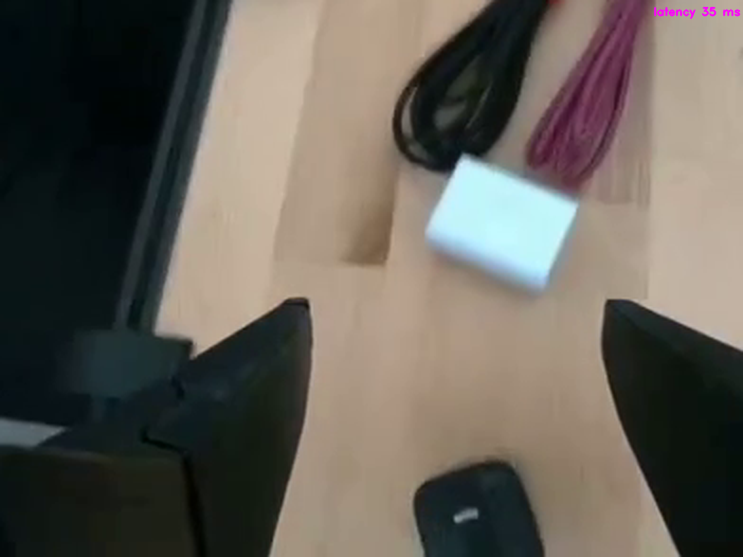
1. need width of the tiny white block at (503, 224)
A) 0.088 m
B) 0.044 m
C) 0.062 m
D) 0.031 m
B
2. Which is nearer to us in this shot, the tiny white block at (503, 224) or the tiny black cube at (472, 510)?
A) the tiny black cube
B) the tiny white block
A
